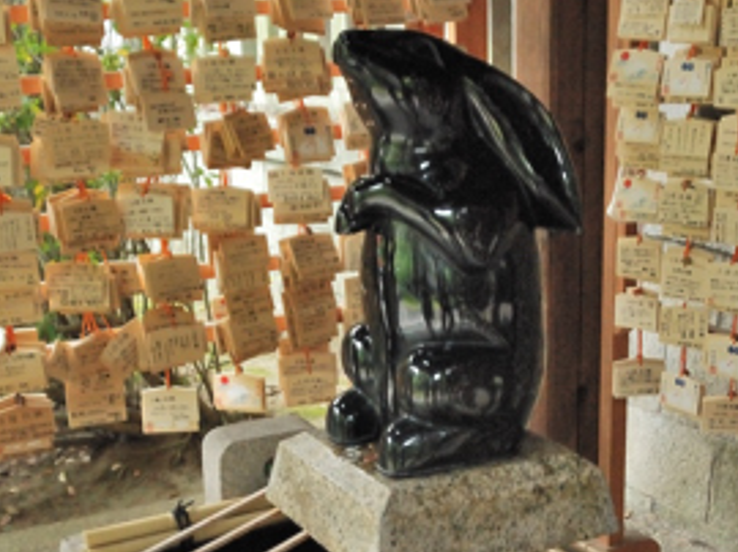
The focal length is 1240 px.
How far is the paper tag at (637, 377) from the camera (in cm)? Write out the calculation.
Edges: (611, 379), (661, 379)
Physical size ≈ 18.2 cm
Size in pixels = 661 − 611 = 50 px
Distance from the camera = focal length × physical size / size in pixels = 1240 × 18.2 / 50 = 451.4 cm
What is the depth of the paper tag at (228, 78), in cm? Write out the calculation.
Edges: (192, 78), (256, 78)
Physical size ≈ 22.0 cm
Size in pixels = 256 − 192 = 64 px
Distance from the camera = focal length × physical size / size in pixels = 1240 × 22.0 / 64 = 426.2 cm
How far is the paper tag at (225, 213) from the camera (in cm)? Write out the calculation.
Edges: (191, 210), (259, 210)
Physical size ≈ 24.5 cm
Size in pixels = 259 − 191 = 68 px
Distance from the camera = focal length × physical size / size in pixels = 1240 × 24.5 / 68 = 446.8 cm
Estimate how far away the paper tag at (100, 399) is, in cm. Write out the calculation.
Edges: (64, 399), (126, 400)
Physical size ≈ 23.0 cm
Size in pixels = √((126 − 64)² + (400 − 399)²) = 62 px
Distance from the camera = focal length × physical size / size in pixels = 1240 × 23.0 / 62 = 460.0 cm
